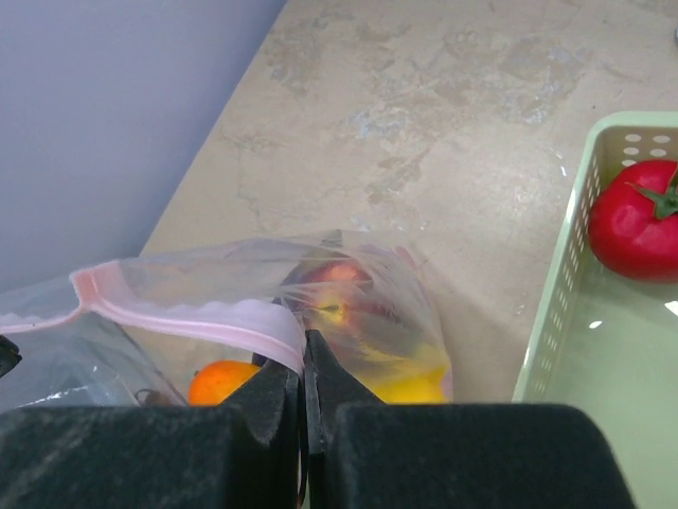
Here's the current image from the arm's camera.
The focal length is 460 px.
Would you say point (657,281) is behind point (320,209), depth-wise, from the camera's view?
(A) Yes
(B) No
(B)
Would you say point (613,58) is behind point (19,143), depth-wise, from the camera's view?
(A) Yes
(B) No
(B)
Would you say point (677,200) is behind point (120,176), depth-wise, from the camera's view?
(A) Yes
(B) No
(B)
Depth estimate for point (150,134), please.
(A) 576 mm
(B) 293 mm
(A)
